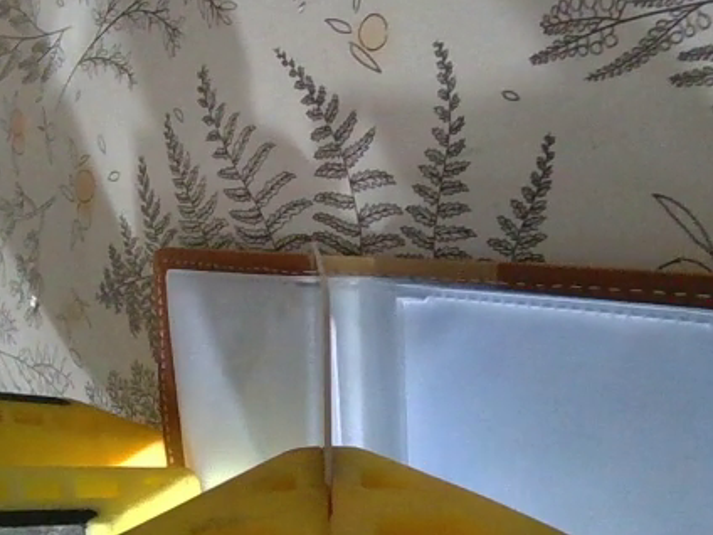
Check if point [276, 291] is closer to camera than point [399, 517]. (yes/no) -> no
Check if point [286, 266] is closer to camera than point [550, 254]. (yes/no) -> no
How far away from the viewer does point [643, 17] sit in centimetres? -> 9.7 centimeters
What's the camera's distance to point [513, 490] in centimetres? -> 11.3 centimeters
